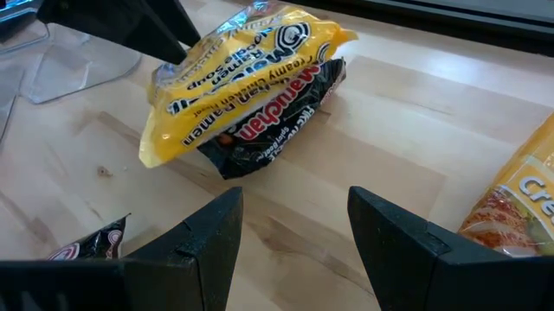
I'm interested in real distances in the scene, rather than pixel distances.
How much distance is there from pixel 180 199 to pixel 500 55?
291 mm

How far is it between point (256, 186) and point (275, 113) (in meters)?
0.061

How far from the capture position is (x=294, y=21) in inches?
7.13

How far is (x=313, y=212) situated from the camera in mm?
198

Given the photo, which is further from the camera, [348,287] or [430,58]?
[430,58]

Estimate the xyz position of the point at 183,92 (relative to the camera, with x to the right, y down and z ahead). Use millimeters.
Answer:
(-57, -40, 178)

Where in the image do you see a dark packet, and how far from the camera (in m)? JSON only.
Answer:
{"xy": [269, 130], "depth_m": 0.194}

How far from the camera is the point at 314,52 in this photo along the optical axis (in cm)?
17.3

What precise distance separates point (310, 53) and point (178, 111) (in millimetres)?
87

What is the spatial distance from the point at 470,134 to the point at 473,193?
0.158 feet

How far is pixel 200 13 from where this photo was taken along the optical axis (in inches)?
14.68

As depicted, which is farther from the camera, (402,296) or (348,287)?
(348,287)

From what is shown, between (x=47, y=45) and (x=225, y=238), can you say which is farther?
(x=47, y=45)

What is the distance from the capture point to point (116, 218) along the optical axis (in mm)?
231

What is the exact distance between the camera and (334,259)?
0.180 meters

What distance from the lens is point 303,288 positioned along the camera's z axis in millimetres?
174

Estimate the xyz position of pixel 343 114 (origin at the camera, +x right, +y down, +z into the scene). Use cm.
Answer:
(5.7, -3.5, 23.8)

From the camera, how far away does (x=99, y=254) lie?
0.600ft
